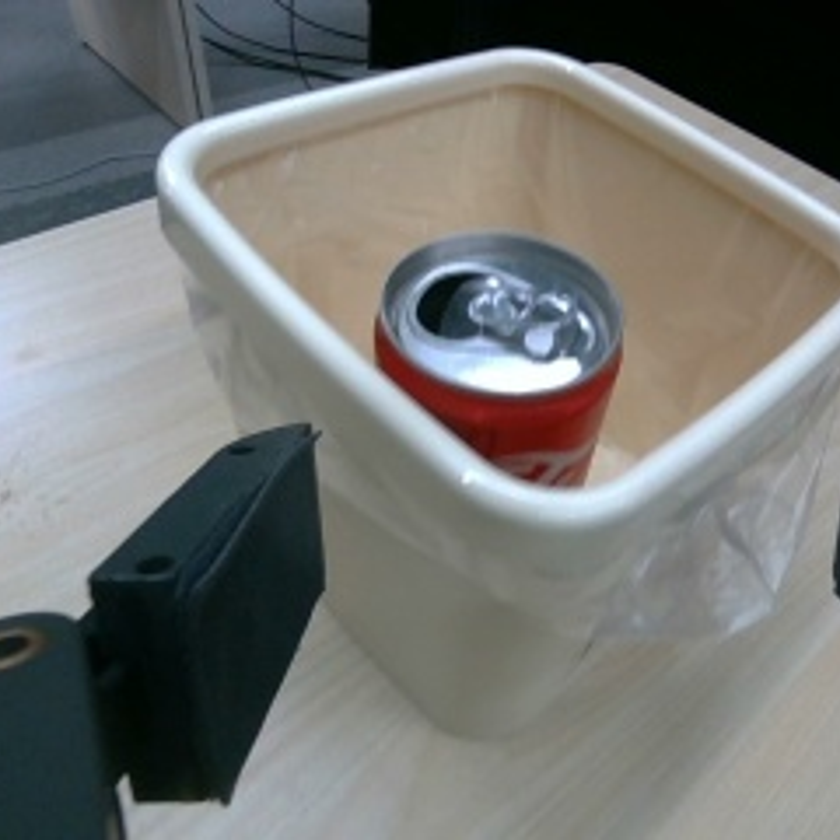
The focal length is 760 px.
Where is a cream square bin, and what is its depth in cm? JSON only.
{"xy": [519, 509], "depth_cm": 14.1}
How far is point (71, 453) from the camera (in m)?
0.310
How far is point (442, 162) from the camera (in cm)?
27.3
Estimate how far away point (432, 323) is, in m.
0.167
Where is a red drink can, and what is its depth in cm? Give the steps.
Position in the image: (505, 358)
Edges: (380, 313), (614, 385)
Size in the image = √((614 − 380)² + (385 − 313)²) = 245 px
Physical size ≈ 5.4 cm
Depth = focal length × physical size / size in the image = 760 × 5.4 / 245 = 16.8 cm
